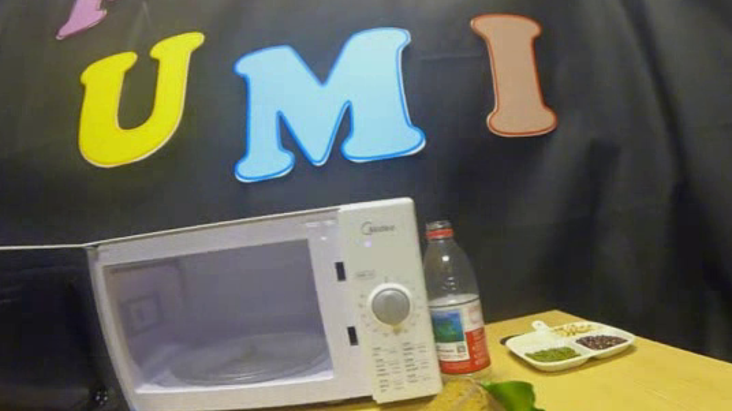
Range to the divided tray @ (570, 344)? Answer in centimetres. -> 50.0
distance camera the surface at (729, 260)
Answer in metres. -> 0.575
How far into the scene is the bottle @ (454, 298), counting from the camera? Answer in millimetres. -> 457
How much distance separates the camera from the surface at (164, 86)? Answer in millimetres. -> 847
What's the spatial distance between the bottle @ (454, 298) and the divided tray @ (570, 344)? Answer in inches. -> 7.5
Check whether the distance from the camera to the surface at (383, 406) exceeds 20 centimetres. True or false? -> true
